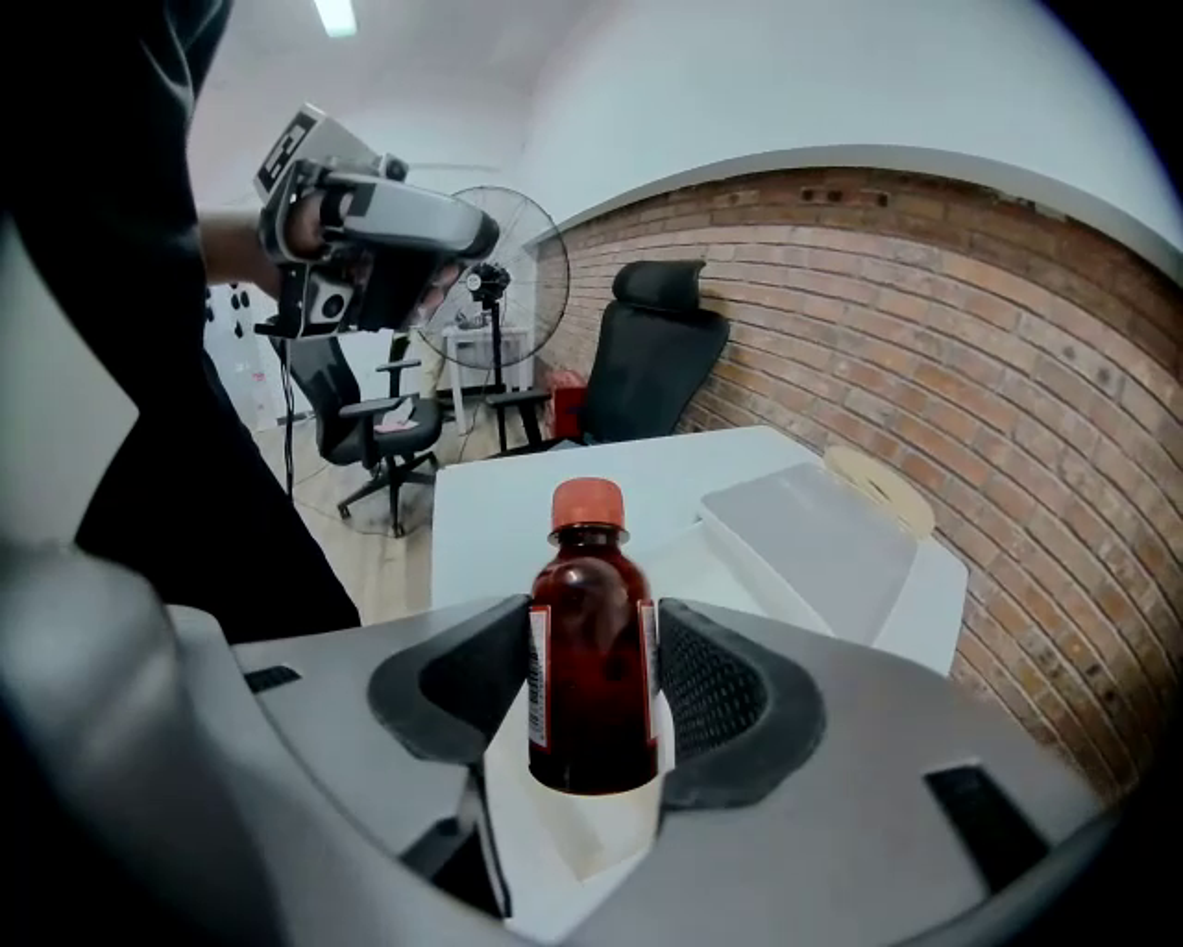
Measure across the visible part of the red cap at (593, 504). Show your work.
Real size: about 3.1 cm
Opposite edges: (551, 506), (623, 504)
Size in pixels = sqrt((623 - 551)^2 + (506 - 504)^2) = 72 px
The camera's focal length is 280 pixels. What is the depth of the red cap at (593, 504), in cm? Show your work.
Distance = focal length * real size / size in pixels = 280 * 3.1 / 72 = 12.1 cm
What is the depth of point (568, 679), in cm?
9.5
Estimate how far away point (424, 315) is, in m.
0.165
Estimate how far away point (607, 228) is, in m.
1.190
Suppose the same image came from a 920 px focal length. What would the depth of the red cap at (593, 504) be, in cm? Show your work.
Distance = focal length * real size / size in pixels = 920 * 3.1 / 72 = 39.6 cm
